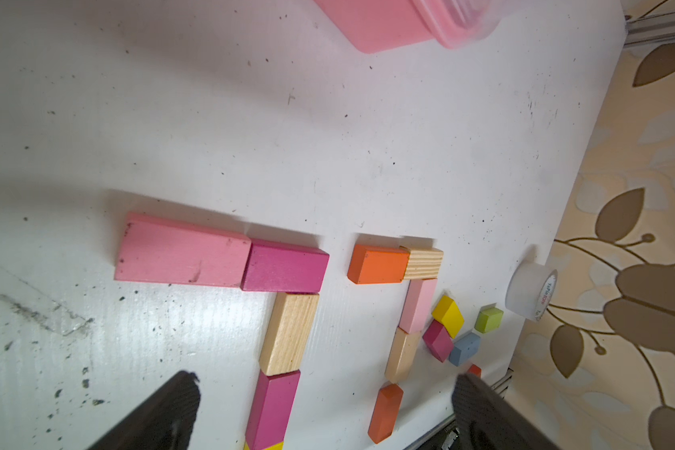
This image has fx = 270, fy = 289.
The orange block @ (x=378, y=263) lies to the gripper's right.
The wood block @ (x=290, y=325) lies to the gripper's left.
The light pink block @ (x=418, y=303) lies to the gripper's right.
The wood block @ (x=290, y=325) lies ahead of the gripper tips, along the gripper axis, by 8 cm.
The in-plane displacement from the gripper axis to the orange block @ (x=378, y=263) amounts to 4 cm right and 4 cm down.
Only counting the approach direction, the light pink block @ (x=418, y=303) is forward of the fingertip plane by 16 cm.
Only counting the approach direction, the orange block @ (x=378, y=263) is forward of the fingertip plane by 13 cm.
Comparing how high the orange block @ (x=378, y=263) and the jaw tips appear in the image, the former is higher.
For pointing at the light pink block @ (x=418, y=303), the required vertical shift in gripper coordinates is down.
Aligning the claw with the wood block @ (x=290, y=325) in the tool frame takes 3 cm left and 5 cm down.
